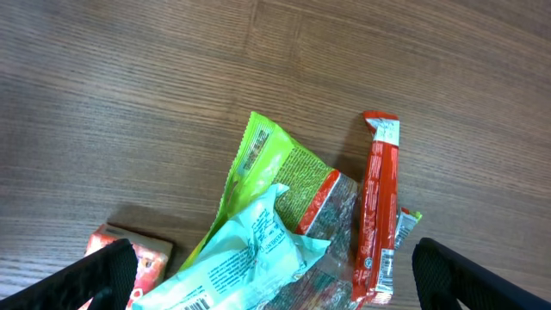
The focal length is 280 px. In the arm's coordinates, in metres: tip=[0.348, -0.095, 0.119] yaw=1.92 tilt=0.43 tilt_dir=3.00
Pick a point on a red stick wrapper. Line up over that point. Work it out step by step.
Red stick wrapper: pixel (377, 207)
Going straight down, the gripper lands at: (241, 188)
Error right in the image ~ 0.103 m
Error up in the image ~ -0.015 m
Image right, in the arm's axes = (cos(yaw), sin(yaw)) = (cos(1.92), sin(1.92)) = (-0.342, 0.940)
Image up, in the arm's axes = (-sin(yaw), cos(yaw)) = (-0.940, -0.342)
Move = error right * image right + error up * image up = 0.103 * (-0.342, 0.940) + (-0.015) * (-0.940, -0.342) = (-0.021, 0.102) m
Goal = tip + move = (0.348, -0.095) + (-0.021, 0.102) = (0.327, 0.007) m
Length of the move = sqrt((-0.021)**2 + 0.102**2) = 0.104 m
Lined up already (within 0.02 m)? 0.104 >= 0.02, so no
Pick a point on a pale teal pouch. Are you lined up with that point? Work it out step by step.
Pale teal pouch: pixel (250, 253)
Going straight down, the gripper lands at: (241, 188)
Error right in the image ~ 0.002 m
Error up in the image ~ -0.036 m
Image right, in the arm's axes = (cos(yaw), sin(yaw)) = (cos(1.92), sin(1.92)) = (-0.342, 0.940)
Image up, in the arm's axes = (-sin(yaw), cos(yaw)) = (-0.940, -0.342)
Move = error right * image right + error up * image up = 0.002 * (-0.342, 0.940) + (-0.036) * (-0.940, -0.342) = (0.033, 0.014) m
Goal = tip + move = (0.348, -0.095) + (0.033, 0.014) = (0.381, -0.081) m
Length of the move = sqrt(0.033**2 + 0.014**2) = 0.036 m
Lined up (within 0.02 m)? 0.036 >= 0.02, so no
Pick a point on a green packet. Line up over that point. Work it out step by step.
Green packet: pixel (275, 168)
Going straight down, the gripper lands at: (241, 188)
Error right in the image ~ 0.026 m
Error up in the image ~ 0.015 m
Image right, in the arm's axes = (cos(yaw), sin(yaw)) = (cos(1.92), sin(1.92)) = (-0.342, 0.940)
Image up, in the arm's axes = (-sin(yaw), cos(yaw)) = (-0.940, -0.342)
Move = error right * image right + error up * image up = 0.026 * (-0.342, 0.940) + 0.015 * (-0.940, -0.342) = (-0.023, 0.019) m
Goal = tip + move = (0.348, -0.095) + (-0.023, 0.019) = (0.325, -0.076) m
Length of the move = sqrt((-0.023)**2 + 0.019**2) = 0.030 m
Lined up already (within 0.02 m)? 0.030 >= 0.02, so no
